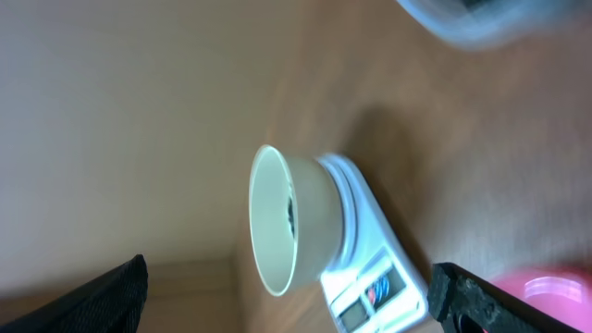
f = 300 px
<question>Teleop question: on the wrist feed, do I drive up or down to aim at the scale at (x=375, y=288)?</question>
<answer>Shift down.</answer>
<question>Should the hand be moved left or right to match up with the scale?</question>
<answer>Right, as far as I can tell.</answer>
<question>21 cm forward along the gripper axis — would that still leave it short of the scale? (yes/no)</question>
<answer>No.</answer>
